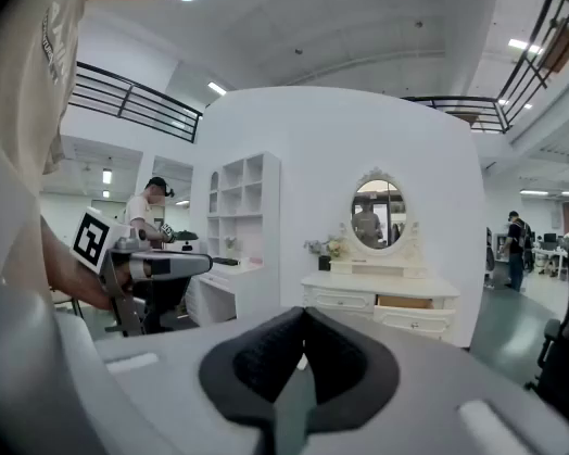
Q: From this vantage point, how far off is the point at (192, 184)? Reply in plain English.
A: Measured from the camera, the point at (192, 184) is 311.9 cm away.
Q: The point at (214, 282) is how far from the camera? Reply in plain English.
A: The z-distance from the camera to the point at (214, 282) is 151.3 cm.
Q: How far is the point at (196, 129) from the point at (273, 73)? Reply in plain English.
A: The straight-line distance between the point at (196, 129) and the point at (273, 73) is 245.1 cm.
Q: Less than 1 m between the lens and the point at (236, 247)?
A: No
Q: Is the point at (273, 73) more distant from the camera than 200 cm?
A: Yes
